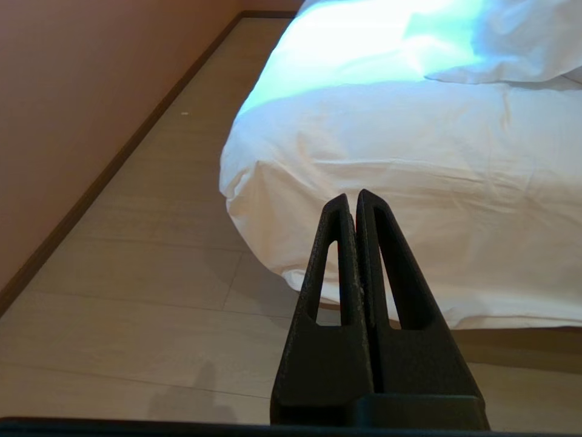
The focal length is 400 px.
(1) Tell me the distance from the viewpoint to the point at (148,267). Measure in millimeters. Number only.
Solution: 1115
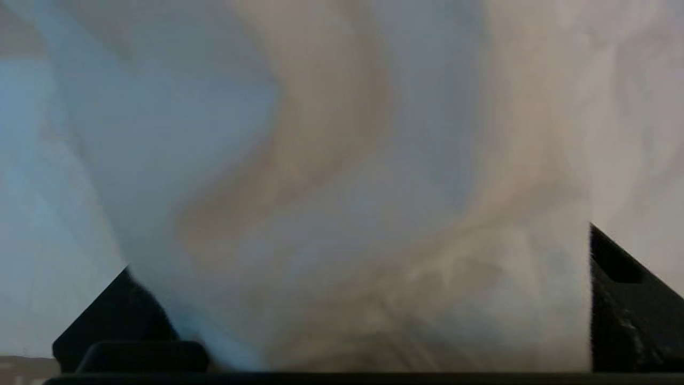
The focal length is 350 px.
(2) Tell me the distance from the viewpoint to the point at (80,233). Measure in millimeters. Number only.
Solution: 249
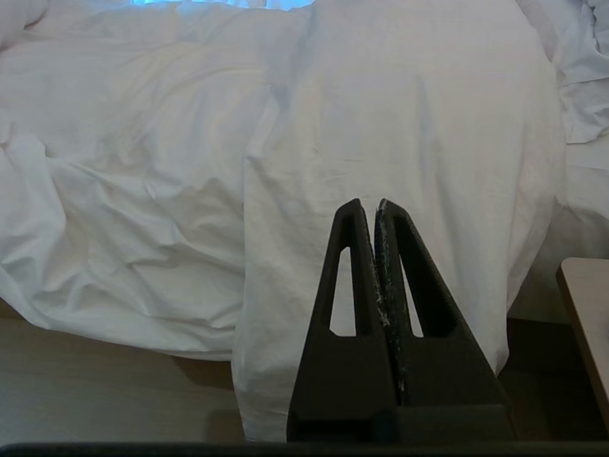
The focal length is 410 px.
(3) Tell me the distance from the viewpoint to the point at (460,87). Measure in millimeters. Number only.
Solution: 473
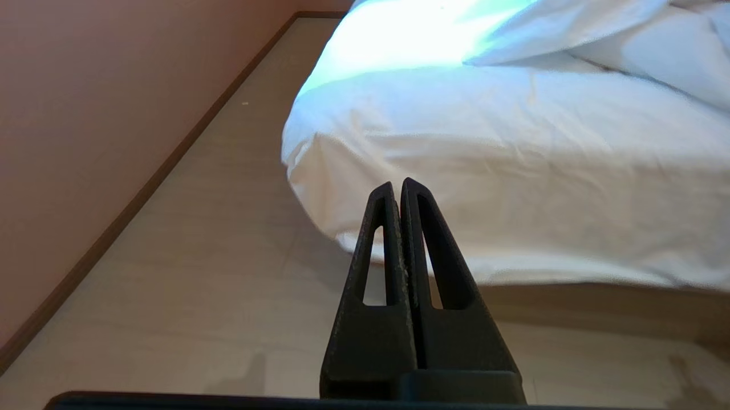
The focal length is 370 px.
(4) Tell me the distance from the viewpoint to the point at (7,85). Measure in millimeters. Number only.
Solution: 846
